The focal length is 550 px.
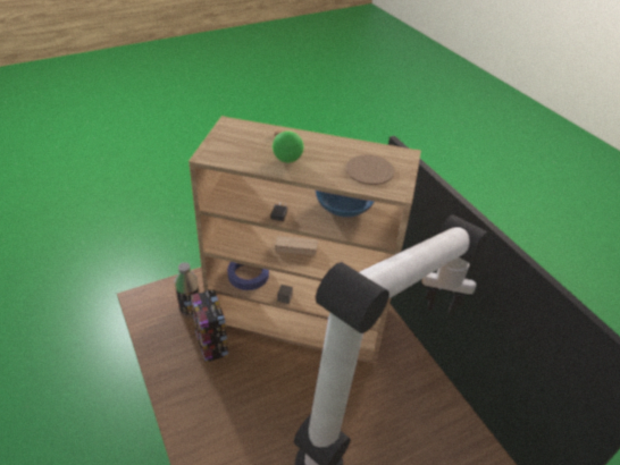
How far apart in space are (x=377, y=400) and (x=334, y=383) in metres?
0.436

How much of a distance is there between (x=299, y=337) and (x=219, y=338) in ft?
0.731

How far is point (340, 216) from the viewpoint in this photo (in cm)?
120.4

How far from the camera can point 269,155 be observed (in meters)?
1.167

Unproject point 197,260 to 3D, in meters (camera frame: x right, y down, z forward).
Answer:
(-0.527, 0.130, 2.543)

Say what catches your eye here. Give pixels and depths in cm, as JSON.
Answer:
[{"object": "block", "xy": [296, 245], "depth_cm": 131.9}, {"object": "bottle", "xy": [185, 289], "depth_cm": 143.4}, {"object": "box", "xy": [209, 326], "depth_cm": 132.0}, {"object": "ball", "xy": [287, 146], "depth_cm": 110.2}]

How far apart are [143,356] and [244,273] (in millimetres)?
336

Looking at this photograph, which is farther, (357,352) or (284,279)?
(284,279)

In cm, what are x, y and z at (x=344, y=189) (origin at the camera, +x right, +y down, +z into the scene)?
(6.9, -8.5, 109.2)

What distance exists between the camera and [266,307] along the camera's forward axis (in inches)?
60.60

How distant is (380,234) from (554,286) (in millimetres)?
425

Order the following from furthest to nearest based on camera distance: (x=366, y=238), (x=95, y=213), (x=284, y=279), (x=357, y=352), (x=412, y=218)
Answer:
(x=95, y=213), (x=412, y=218), (x=284, y=279), (x=366, y=238), (x=357, y=352)

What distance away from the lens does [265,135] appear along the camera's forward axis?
4.019ft

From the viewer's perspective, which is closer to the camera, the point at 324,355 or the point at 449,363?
the point at 324,355

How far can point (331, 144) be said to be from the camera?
1.210 metres

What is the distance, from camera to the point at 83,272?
8.037 feet

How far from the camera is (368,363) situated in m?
1.437

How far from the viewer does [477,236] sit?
1.220m
